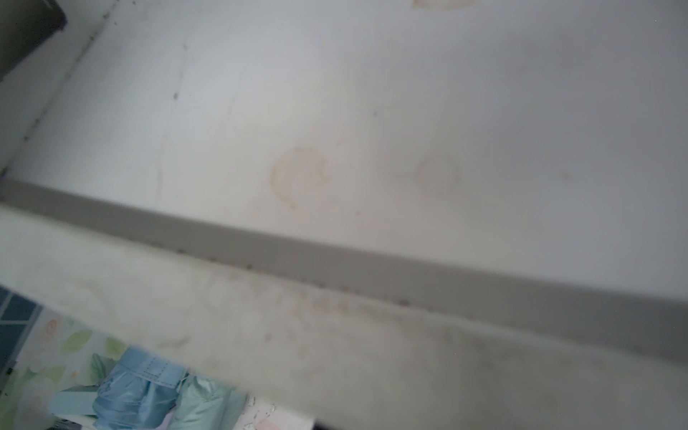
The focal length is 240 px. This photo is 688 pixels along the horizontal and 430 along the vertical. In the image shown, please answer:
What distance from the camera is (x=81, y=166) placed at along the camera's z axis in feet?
0.230

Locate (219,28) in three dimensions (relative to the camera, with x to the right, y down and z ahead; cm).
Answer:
(-3.3, -4.8, 6.3)

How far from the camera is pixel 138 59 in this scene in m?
0.069

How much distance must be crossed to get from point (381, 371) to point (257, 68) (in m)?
0.071

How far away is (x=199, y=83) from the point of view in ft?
0.198

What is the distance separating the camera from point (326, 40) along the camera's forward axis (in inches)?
2.42

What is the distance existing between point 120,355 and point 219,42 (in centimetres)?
44.4

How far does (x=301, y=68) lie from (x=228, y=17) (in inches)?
0.97

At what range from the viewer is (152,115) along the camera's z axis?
0.200 feet

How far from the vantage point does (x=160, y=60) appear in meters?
0.067

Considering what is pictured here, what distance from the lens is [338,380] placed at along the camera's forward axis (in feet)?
0.180

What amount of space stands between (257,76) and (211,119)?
15 millimetres

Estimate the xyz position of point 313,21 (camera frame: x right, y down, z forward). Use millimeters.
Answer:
(-9, -50, 64)

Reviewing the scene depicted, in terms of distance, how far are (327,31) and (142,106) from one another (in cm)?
5.1

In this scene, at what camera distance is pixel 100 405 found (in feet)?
0.733

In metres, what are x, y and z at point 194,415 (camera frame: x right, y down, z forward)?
(-0.143, 0.168, 0.226)

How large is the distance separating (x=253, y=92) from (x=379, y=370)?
0.066 meters

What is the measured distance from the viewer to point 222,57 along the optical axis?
60mm
